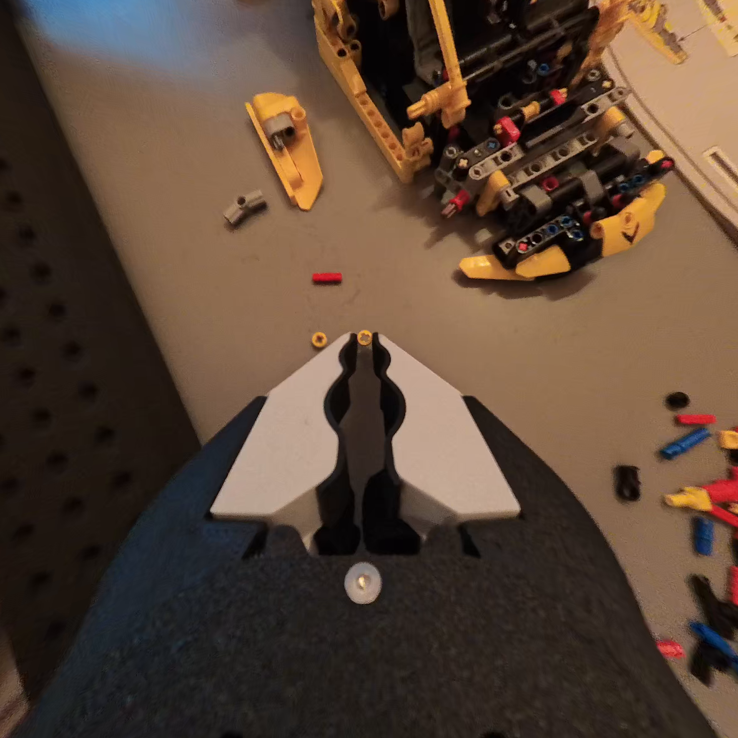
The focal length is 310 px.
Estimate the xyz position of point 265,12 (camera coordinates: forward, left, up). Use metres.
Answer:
(0.192, 0.065, 0.222)

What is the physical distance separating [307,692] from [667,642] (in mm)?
185

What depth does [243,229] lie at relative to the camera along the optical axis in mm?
173

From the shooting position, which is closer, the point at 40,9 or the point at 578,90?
the point at 578,90

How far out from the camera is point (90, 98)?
18.6cm

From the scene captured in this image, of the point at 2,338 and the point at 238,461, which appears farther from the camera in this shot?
the point at 2,338

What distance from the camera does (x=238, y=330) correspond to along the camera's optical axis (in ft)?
0.54

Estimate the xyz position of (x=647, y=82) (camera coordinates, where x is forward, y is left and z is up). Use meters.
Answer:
(0.175, -0.158, 0.162)

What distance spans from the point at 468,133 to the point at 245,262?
0.14m

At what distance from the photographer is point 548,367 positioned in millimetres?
157

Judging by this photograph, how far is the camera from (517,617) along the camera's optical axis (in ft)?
0.15

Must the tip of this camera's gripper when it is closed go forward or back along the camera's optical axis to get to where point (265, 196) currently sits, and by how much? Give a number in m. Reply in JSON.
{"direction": "forward", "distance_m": 0.023}

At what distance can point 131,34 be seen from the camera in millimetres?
192

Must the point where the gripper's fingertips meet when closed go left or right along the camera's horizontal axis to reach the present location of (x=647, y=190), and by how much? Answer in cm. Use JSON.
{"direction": "right", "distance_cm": 13.8}

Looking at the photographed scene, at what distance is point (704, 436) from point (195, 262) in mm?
270

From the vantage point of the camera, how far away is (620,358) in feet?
0.51

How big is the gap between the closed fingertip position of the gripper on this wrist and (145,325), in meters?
0.12

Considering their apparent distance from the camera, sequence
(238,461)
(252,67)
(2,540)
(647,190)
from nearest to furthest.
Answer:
1. (238,461)
2. (2,540)
3. (647,190)
4. (252,67)

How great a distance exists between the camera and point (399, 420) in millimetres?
89

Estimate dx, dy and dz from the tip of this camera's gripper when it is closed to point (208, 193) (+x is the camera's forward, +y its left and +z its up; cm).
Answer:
(2.4, 9.0, 8.4)

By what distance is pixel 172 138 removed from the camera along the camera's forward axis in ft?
0.60

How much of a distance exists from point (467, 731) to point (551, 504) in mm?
42

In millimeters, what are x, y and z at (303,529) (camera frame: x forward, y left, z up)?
(69, 15, -36)

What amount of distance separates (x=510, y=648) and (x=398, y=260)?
0.16 metres

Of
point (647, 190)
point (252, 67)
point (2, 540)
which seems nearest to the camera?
point (2, 540)

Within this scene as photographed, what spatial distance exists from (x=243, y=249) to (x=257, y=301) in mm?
31

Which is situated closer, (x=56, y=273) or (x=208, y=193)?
(x=56, y=273)
